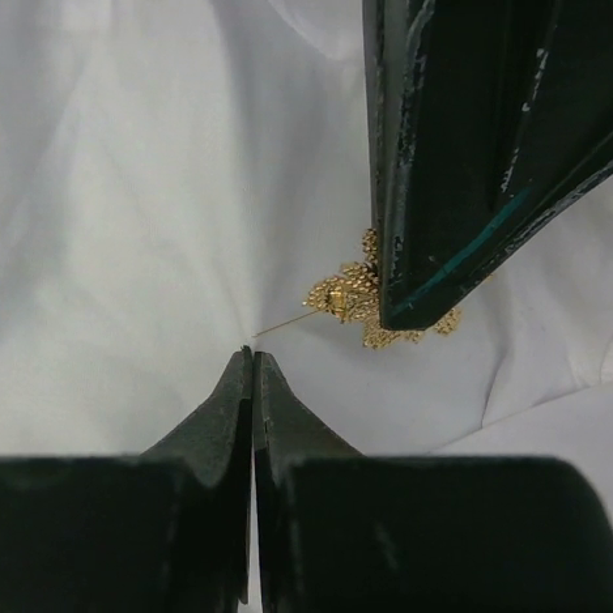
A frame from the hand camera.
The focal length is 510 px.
Prompt: Estimate how far from the lens the brooch at (348, 297) is.
Response: 13.1 cm

Prompt: Which way is the brooch at (348, 297) from the gripper, left or right?
Response: right

